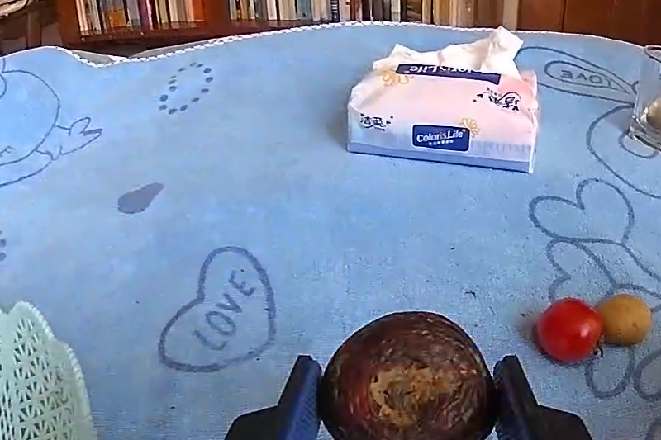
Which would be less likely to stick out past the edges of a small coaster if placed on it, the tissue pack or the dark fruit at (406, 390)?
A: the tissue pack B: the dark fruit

B

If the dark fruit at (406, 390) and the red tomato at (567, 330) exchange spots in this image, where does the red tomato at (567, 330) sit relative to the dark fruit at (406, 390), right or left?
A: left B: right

A

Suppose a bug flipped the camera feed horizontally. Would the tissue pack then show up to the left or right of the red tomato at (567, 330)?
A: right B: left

A

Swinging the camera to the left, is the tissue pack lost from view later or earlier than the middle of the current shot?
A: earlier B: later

A

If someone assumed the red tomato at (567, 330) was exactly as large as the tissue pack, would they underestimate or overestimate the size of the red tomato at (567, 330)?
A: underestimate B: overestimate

B

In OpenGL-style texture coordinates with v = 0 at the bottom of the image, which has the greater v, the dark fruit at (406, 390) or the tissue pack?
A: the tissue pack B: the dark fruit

A

